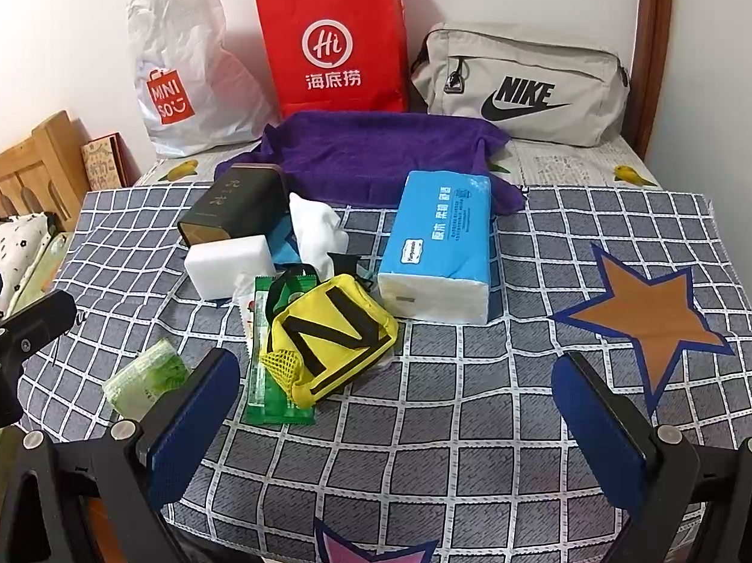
### Which side of the white sponge block at pixel x=214, y=264 is the midpoint between the yellow pouch at pixel x=332, y=332 and the white sponge block at pixel x=214, y=264, left or right?
a: left
b: right
b

### Suppose a toy car drives from the Nike bag at pixel x=542, y=88 straight to the photo's left side. Does it have to cross the middle of the photo?
a: yes
b: no
a

### Would the Nike bag at pixel x=542, y=88 mostly fit inside a crop of the image's left half?
a: no
b: yes
a

